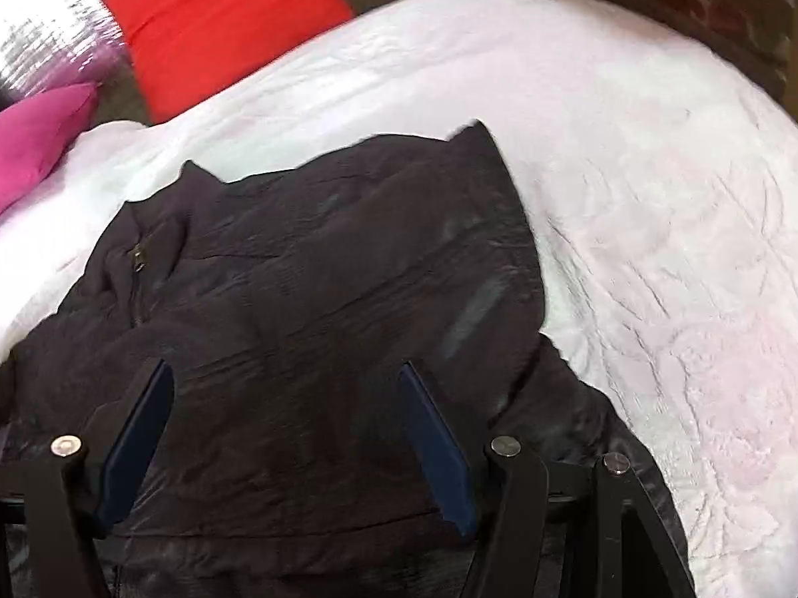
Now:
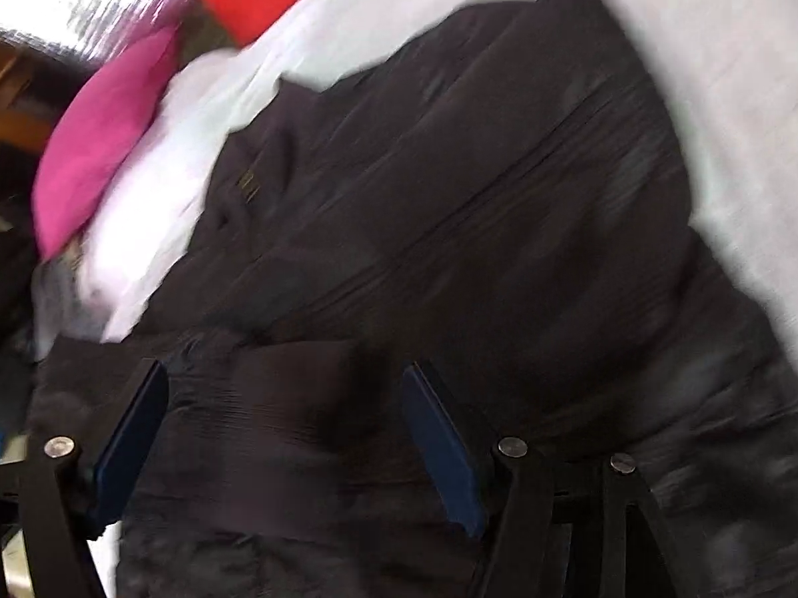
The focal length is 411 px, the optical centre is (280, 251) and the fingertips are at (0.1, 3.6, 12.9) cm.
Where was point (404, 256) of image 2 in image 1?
[282, 343]
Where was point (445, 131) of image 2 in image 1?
[337, 243]
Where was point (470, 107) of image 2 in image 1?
[364, 226]
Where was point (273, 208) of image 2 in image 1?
[158, 283]
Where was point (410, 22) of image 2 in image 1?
[323, 139]
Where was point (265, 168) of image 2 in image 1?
[157, 243]
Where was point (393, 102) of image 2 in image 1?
[294, 209]
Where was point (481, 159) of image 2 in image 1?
[365, 271]
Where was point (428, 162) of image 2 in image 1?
[320, 265]
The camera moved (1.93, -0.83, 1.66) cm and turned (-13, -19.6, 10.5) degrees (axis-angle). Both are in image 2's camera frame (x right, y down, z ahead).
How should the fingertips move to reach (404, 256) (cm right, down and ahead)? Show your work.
Match in image 1: (282, 343)
Lens distortion: too large to triangulate
Depth by eye: about 16.8 cm
Right of the camera: about 5.3 cm
Down from the camera: about 0.2 cm
Offset = (right, down, depth) - fingertips = (5.3, 0.2, 16.8) - (0.1, 3.6, 12.9) = (5.2, -3.4, 3.9) cm
Between the fingers? no
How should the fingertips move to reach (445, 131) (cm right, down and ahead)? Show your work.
Match in image 1: (337, 243)
Lens distortion: too large to triangulate
Depth by eye: about 15.6 cm
Right of the camera: about 6.9 cm
Down from the camera: about -5.0 cm
Offset = (right, down, depth) - fingertips = (6.9, -5.0, 15.6) - (0.1, 3.6, 12.9) = (6.8, -8.6, 2.7) cm
Between the fingers? no
